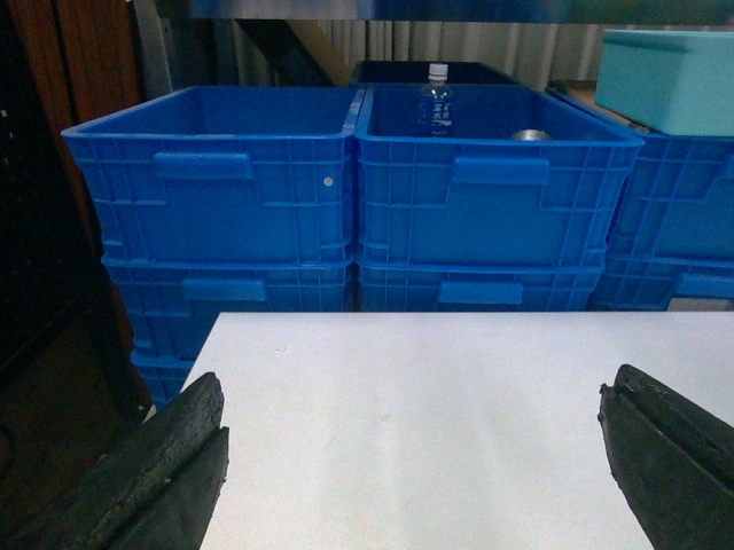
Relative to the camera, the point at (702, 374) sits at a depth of 0.490m.
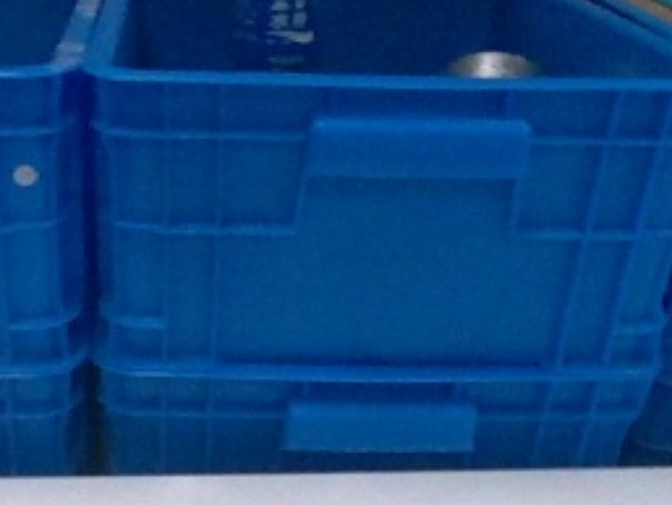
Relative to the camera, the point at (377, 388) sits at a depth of 0.578m.
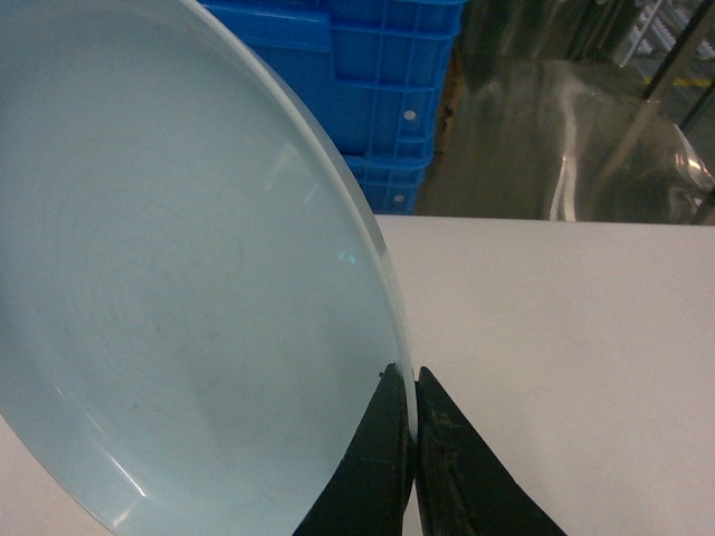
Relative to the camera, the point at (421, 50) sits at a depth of 0.375m.
